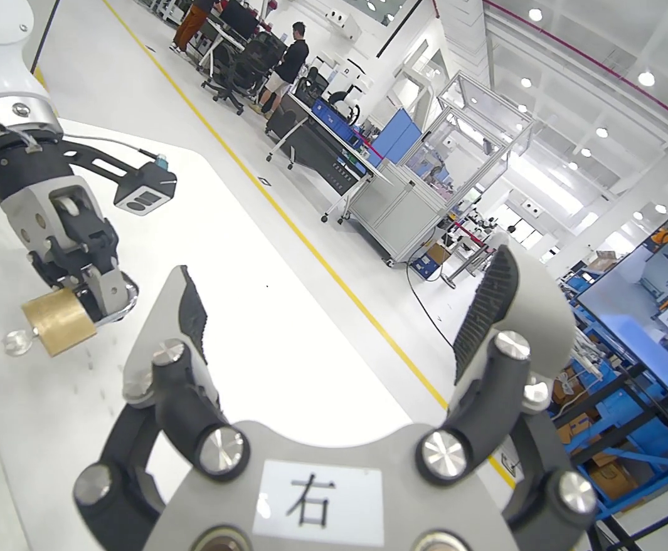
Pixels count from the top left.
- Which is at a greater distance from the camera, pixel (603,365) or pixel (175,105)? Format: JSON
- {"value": "pixel (175,105)"}
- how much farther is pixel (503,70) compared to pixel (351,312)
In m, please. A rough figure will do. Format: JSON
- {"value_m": 3.5}
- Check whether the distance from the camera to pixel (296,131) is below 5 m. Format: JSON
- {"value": true}
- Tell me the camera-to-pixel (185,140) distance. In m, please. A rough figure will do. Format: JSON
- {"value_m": 2.4}
